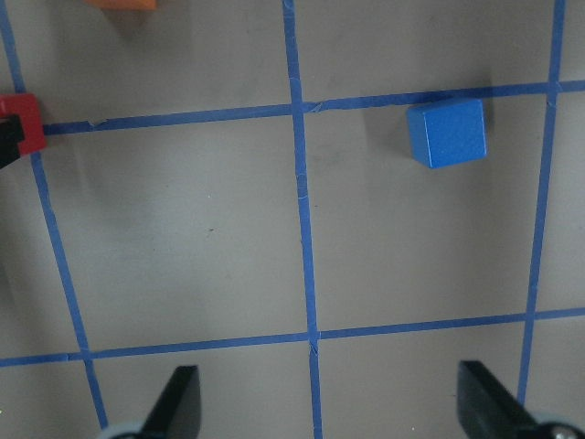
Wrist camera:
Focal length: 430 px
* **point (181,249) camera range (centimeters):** 42.6
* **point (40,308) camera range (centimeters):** 43.9
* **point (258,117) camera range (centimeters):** 39.0
